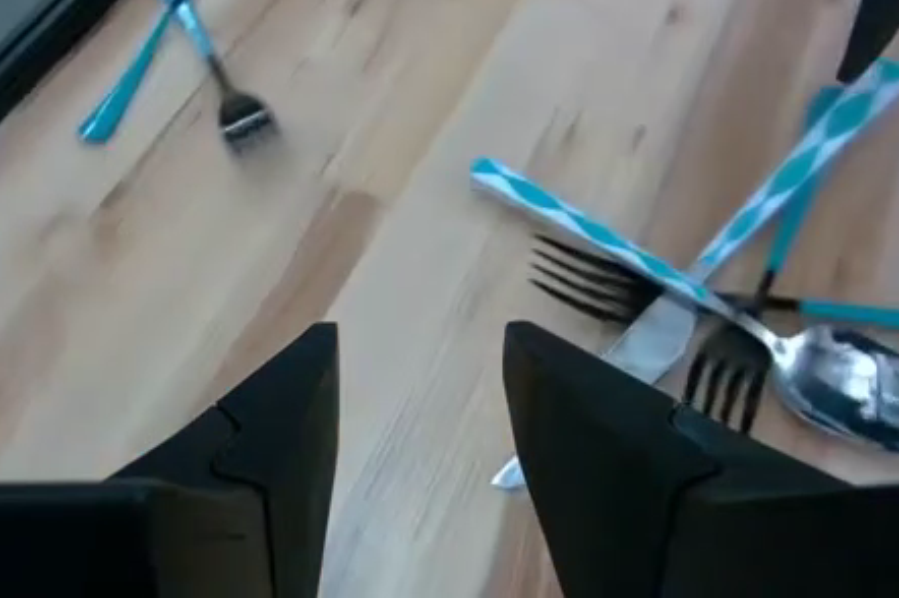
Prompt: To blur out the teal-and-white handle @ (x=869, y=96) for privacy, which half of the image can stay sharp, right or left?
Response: Left.

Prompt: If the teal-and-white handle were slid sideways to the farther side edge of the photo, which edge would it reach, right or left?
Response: Left.

